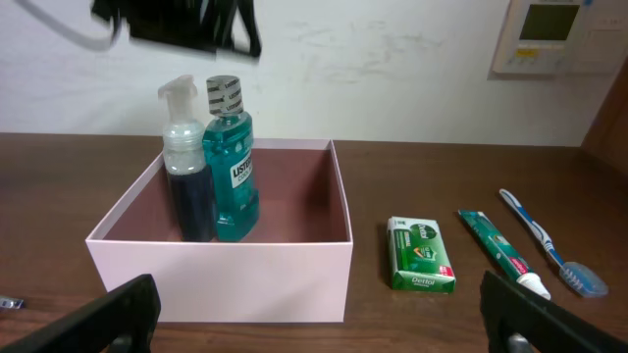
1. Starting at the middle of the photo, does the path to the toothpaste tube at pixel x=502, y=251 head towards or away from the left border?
Away from.
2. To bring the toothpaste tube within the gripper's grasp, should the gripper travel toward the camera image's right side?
Yes.
